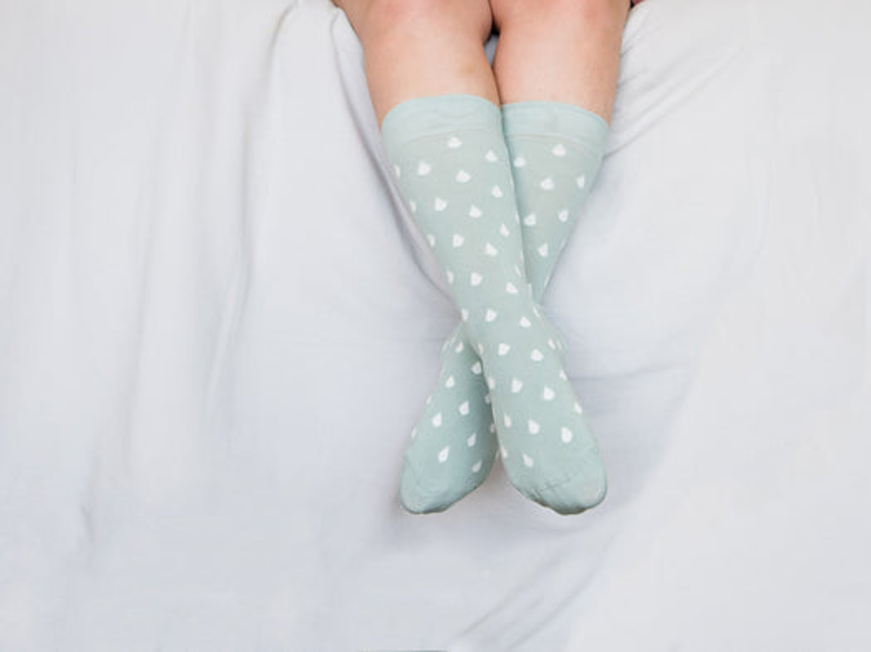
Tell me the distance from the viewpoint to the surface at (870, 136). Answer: 1374 mm
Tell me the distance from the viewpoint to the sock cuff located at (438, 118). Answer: 1243 mm
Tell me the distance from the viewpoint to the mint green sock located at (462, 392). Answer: 1243 mm
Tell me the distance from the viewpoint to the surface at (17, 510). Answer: 1195 mm
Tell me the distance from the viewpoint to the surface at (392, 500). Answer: 1234 mm
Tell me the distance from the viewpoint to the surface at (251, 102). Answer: 1384 mm
